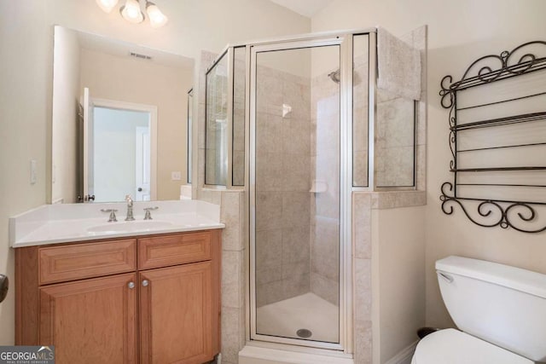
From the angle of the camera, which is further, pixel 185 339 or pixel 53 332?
pixel 185 339

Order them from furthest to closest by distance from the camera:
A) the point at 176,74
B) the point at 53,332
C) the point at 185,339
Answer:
the point at 176,74, the point at 185,339, the point at 53,332

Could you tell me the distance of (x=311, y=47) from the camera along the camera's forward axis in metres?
1.66

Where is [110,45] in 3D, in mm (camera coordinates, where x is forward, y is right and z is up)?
(1693, -1078, 906)

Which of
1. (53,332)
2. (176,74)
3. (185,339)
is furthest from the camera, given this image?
(176,74)

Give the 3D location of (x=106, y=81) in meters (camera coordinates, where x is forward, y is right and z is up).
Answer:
(1.72, -1.12, 0.68)

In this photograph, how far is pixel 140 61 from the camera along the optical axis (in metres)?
1.82

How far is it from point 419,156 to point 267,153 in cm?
104

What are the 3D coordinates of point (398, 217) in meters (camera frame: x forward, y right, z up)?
(1.55, 0.76, -0.22)

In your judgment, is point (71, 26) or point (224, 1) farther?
point (224, 1)

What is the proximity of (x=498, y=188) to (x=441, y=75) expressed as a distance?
2.56 ft

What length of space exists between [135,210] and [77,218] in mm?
325

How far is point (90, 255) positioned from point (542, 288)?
6.56 feet

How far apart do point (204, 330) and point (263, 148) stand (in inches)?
47.0

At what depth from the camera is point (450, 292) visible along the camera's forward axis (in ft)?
4.45

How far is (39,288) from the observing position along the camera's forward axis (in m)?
1.12

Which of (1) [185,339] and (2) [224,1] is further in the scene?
(2) [224,1]

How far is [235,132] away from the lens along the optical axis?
5.63 feet

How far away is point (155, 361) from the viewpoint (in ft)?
4.42

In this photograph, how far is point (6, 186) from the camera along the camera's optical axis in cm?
99

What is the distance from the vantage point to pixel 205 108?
1982 mm

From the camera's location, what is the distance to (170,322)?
4.56ft

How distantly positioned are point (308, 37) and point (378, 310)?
1697 mm
